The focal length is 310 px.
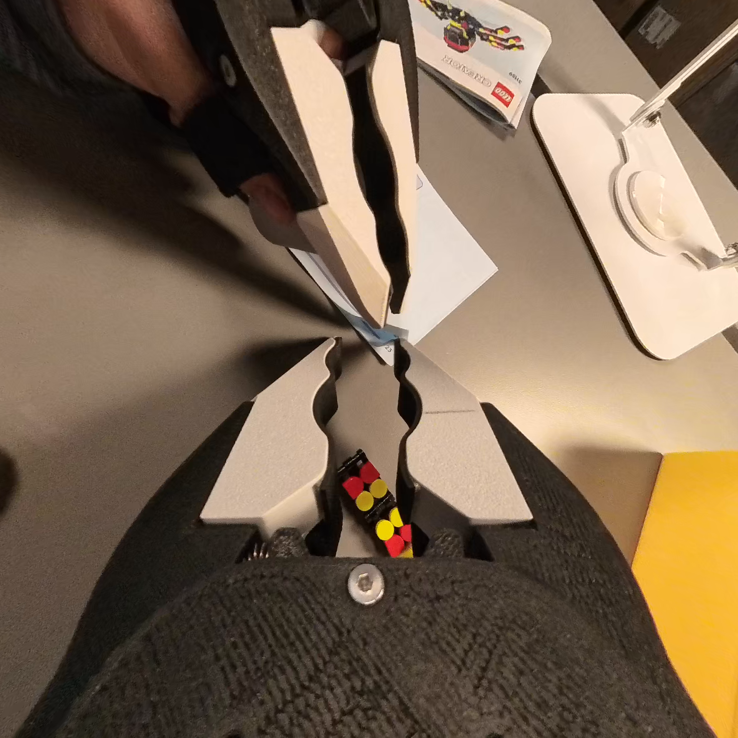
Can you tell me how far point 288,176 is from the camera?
0.312 ft

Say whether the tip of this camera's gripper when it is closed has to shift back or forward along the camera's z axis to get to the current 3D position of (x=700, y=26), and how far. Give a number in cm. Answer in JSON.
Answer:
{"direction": "forward", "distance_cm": 138.1}

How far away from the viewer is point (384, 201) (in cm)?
13.0

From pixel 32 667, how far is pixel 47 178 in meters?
0.18

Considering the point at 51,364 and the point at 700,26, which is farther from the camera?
the point at 700,26

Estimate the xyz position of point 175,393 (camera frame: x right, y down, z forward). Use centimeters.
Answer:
(-8.2, 1.0, 13.0)

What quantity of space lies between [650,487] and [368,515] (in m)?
0.20

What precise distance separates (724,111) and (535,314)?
342.2 cm

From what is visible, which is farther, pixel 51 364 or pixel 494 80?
pixel 494 80

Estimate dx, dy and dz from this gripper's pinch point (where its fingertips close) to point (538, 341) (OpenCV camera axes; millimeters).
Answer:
(109, -4, 44)

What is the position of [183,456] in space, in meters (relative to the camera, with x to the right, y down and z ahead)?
(-0.076, 0.036, 0.126)

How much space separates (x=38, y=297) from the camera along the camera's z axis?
12.2 cm

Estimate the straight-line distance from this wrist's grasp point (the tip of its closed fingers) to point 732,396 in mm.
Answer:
307

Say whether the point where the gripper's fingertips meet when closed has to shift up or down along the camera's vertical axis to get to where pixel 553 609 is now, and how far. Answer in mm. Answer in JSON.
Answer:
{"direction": "down", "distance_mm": 50}

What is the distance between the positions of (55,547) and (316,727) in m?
0.13

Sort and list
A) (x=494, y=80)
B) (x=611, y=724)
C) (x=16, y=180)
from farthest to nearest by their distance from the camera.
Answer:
1. (x=494, y=80)
2. (x=16, y=180)
3. (x=611, y=724)

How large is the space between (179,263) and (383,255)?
93mm

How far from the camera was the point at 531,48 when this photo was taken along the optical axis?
0.23m

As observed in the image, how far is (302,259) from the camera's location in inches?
6.16

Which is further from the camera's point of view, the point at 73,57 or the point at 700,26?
the point at 700,26

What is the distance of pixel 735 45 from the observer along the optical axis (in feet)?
4.90

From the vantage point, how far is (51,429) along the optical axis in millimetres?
115

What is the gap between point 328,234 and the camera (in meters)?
0.11

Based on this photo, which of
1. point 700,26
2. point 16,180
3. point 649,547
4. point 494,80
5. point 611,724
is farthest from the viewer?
point 700,26

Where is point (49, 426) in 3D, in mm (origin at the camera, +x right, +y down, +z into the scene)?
(-119, 22, 115)

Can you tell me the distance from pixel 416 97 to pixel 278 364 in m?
0.13

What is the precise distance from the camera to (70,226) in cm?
13.1
